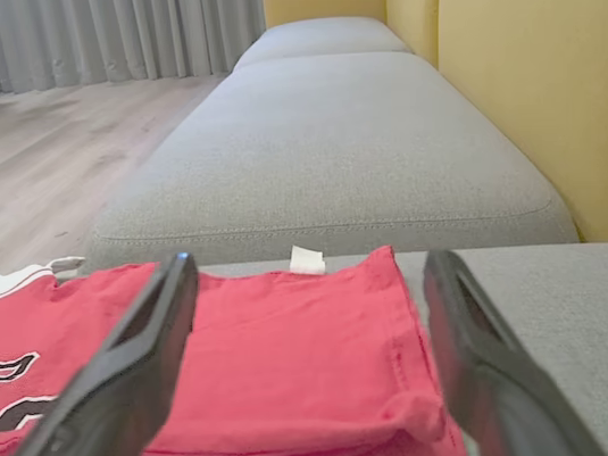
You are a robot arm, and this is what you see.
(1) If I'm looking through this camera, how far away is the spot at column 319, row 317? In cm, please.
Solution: 34 centimeters
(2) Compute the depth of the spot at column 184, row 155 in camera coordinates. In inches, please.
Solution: 30 inches
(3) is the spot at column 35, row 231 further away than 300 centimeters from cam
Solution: no
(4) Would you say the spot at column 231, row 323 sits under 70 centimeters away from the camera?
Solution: yes
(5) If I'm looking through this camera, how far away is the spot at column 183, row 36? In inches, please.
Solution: 140 inches
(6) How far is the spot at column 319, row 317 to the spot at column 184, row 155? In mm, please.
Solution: 487 millimeters
